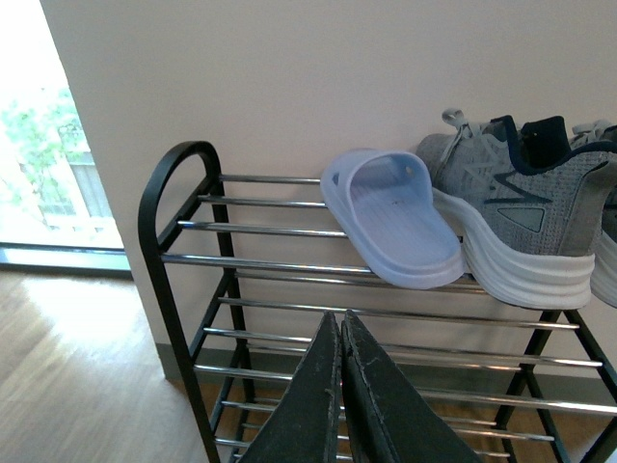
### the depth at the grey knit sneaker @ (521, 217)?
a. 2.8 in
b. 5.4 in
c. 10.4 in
c. 10.4 in

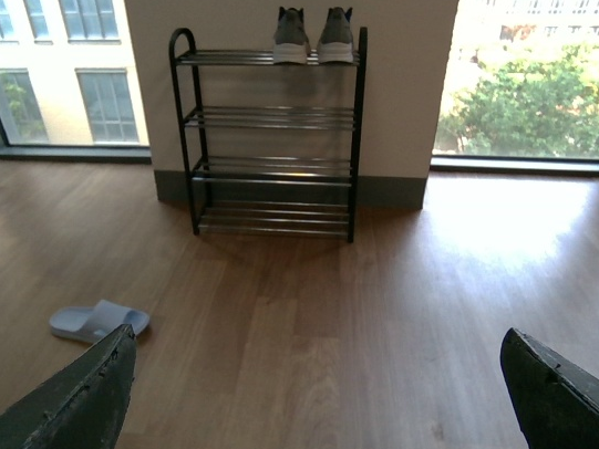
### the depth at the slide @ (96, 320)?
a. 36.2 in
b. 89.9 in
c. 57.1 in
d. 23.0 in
a. 36.2 in

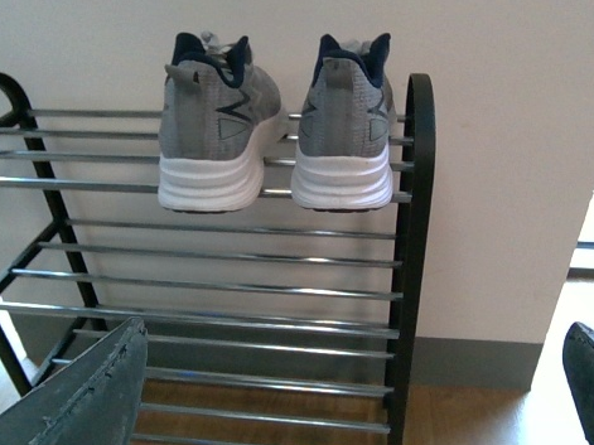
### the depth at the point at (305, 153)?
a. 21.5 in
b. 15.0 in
b. 15.0 in

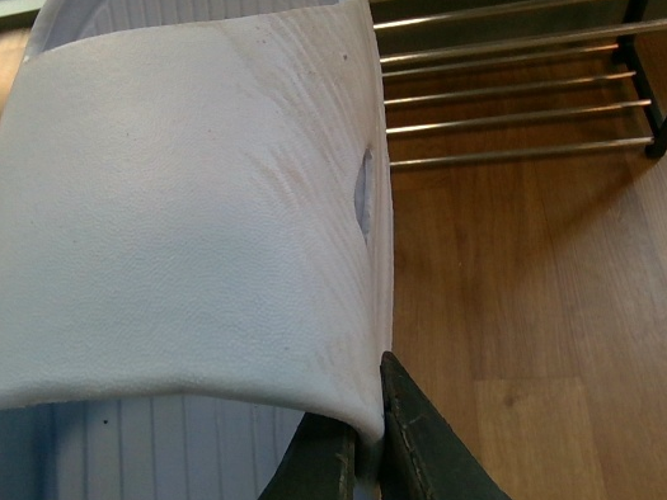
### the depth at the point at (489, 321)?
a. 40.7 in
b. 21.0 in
b. 21.0 in

